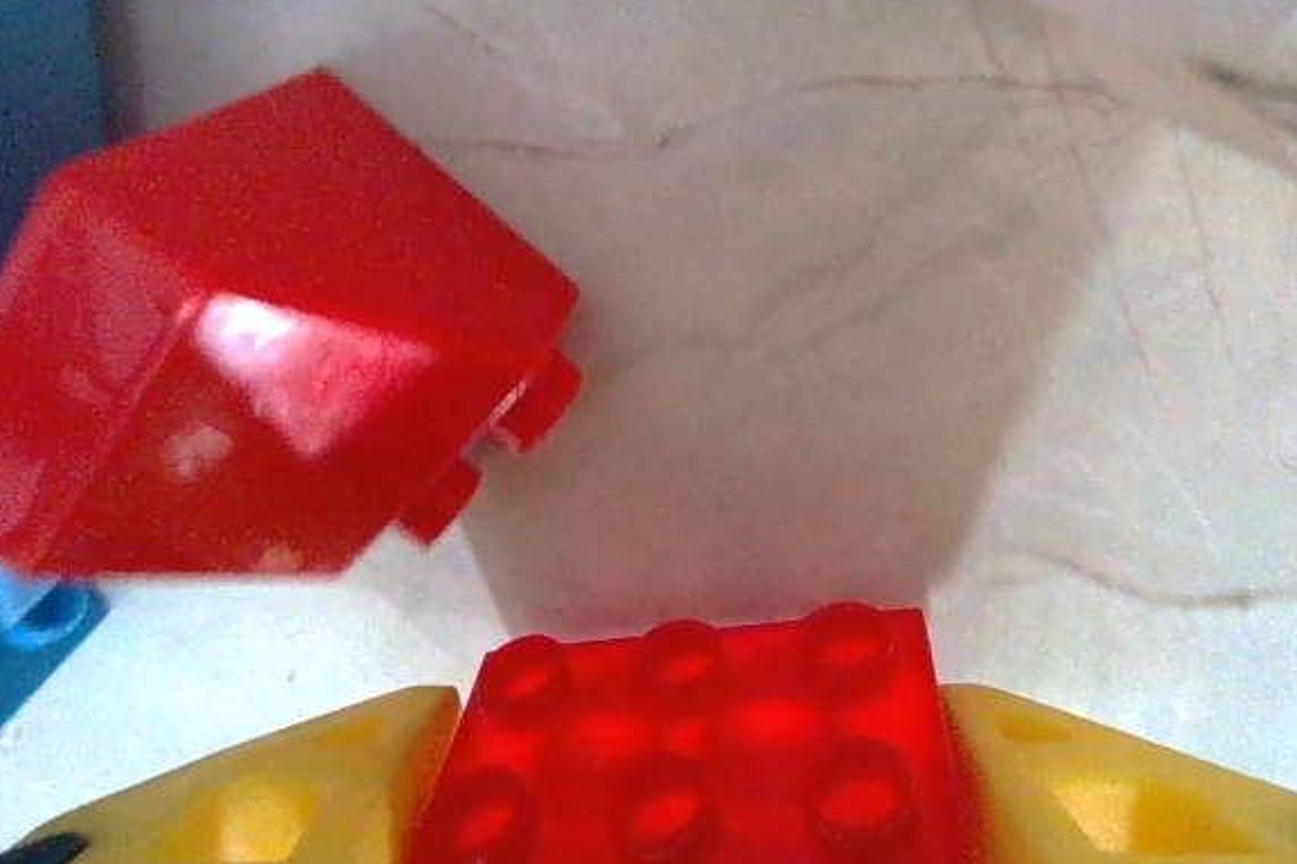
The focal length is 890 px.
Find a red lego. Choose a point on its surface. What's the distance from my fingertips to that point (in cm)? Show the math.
Where the fingertips would meet: at (691, 736), depth ≈ 9.3 cm
Red lego: at (695, 777), depth ≈ 7.0 cm
Ahead = object depth - fingertip depth = 7.0 - 9.3 = -2.3 cm
Right of the fingertips ≈ 0.0 cm
Down from the fingertips ≈ -0.5 cm
Total distance = √(ahead² + right² + down²) = √((-2.3)² + 0.0² + (-0.5)²) = 2.4 cm
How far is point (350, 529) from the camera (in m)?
0.07
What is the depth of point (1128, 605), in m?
0.09
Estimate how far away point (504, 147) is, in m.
0.07
